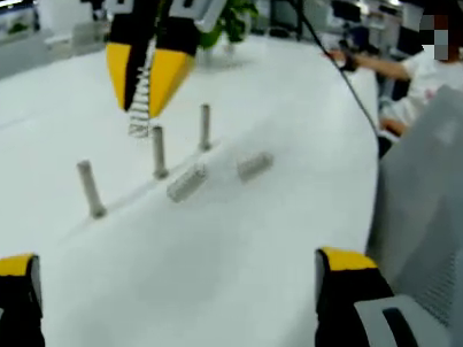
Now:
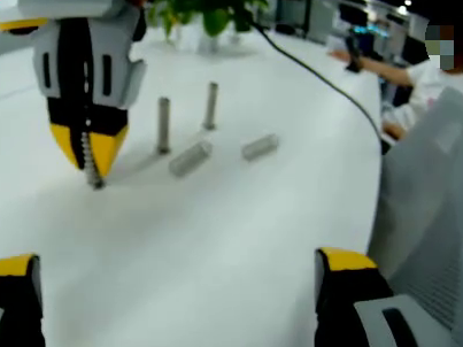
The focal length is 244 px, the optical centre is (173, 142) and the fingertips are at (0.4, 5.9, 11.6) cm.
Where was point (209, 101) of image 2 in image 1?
[203, 123]
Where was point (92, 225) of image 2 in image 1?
[95, 251]
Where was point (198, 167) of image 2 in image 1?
[195, 189]
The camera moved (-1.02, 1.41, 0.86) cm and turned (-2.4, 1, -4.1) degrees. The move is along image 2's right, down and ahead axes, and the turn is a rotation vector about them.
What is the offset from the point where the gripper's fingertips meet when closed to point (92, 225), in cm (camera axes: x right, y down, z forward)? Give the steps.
In image 1: (95, 251)
Lens distortion: too large to triangulate
Depth by eye ~ 17.2 cm
Right of the camera ~ -6.2 cm
Down from the camera ~ 6.4 cm
From the fingertips = (right, down, depth) - fingertips = (-6.2, 6.4, 17.2) - (0.4, 5.9, 11.6) = (-6.6, 0.5, 5.6) cm
Would the fingertips close on that exact spot? no
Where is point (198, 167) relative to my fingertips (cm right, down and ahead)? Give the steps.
In image 1: (195, 189)
Lens distortion: small
With the camera's turn undone = (195, 189) rotated by (2.4, -1, 4.1) degrees = (188, 180)
Disparity in y = 180 - 167 = 13 px
Pixels from centre = 180 - 142 = 38 px
Depth = (focal length * move down - pixels from centre * move ahead) / disparity = (244 * 1.41 - 38 * 0.86) / 13 = (344.04 - 32.68) / 13 = 311.36 / 13 = 24.0 cm
Right of the camera = (x - centre x) * depth / focal length = (198 - 173) * 24.0 / 244 = 2.5 cm
Down from the camera = (y - centre y) * depth / focal length = (167 - 142) * 24.0 / 244 = 2.5 cm
From the fingertips = (right, down, depth) - fingertips = (2.5, 2.5, 24.0) - (0.4, 5.9, 11.6) = (2.1, -3.4, 12.4) cm
Would the fingertips close on that exact spot? no
